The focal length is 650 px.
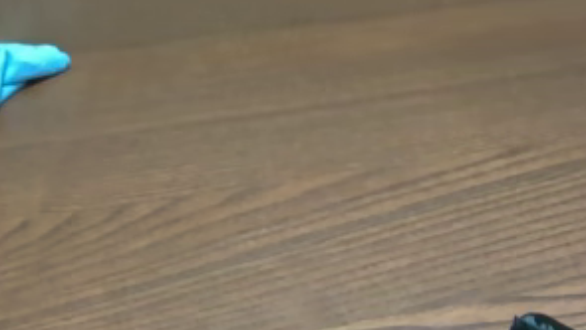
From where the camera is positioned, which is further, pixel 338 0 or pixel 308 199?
pixel 338 0

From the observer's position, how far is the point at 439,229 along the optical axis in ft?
1.274

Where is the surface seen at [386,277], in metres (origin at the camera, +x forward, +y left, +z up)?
(0.356, -0.047, -0.058)

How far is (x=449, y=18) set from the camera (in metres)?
0.651

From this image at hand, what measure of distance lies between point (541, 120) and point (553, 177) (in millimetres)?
73

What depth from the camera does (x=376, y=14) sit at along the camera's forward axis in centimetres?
66.2

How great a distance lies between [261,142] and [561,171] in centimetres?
19.5

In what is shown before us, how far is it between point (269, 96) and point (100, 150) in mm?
143

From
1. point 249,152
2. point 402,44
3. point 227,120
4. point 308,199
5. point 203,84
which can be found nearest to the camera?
point 308,199

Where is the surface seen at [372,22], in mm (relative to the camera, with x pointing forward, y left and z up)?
(642, -76, 140)

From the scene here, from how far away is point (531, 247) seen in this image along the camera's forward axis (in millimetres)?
378

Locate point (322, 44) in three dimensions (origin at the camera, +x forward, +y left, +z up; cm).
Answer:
(60.2, -2.6, 11.2)

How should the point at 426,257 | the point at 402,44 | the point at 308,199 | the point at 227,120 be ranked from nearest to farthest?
the point at 426,257
the point at 308,199
the point at 227,120
the point at 402,44

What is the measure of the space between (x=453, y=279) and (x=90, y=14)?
0.401 m

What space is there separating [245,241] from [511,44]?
0.351 m

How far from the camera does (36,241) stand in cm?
36.8

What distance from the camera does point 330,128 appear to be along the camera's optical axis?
0.481 m

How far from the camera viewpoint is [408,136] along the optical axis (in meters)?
0.472

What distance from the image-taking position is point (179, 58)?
0.577 metres

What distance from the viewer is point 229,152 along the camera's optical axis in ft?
1.478

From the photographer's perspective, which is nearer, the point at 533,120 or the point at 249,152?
the point at 249,152

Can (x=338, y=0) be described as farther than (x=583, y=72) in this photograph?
Yes

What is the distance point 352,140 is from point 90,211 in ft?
0.617
